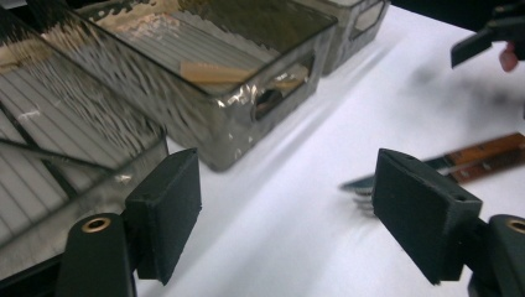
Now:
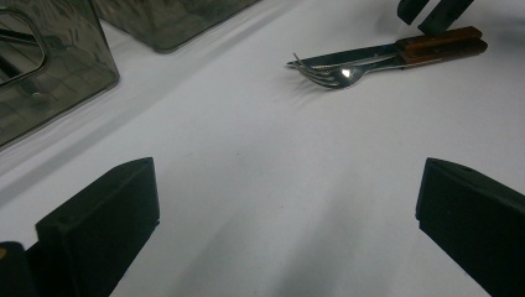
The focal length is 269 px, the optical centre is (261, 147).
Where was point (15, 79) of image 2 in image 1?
hidden
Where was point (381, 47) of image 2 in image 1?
[432, 161]
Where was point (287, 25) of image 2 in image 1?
[335, 130]
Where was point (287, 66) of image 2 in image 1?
[341, 187]
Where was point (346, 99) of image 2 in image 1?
hidden
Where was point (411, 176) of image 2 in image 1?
out of view
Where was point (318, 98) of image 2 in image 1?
[375, 228]
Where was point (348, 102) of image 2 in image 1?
hidden
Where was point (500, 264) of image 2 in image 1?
on the gripper
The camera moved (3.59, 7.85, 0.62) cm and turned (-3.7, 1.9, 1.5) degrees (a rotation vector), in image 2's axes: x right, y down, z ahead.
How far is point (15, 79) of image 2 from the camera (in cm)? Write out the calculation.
Match in image 1: hidden, so can't triangulate
Depth by eye ≈ 12.9 cm
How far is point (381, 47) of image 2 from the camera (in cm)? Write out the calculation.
Match in image 1: (432, 161)
Lens distortion: small
Corrected for the turn = (432, 161) rotated by (3.7, -1.9, -1.5) degrees = (420, 139)
Shift in y = 139 - 47 = 92 px
Pixels from centre = 139 - 147 = -8 px
Depth = (focal length * move down - pixels from centre * move ahead) / shift = (269 * 7.85 - (-8) * 0.62) / 92 = (2111.65 - (-4.96)) / 92 = 2116.61 / 92 = 23.0 cm
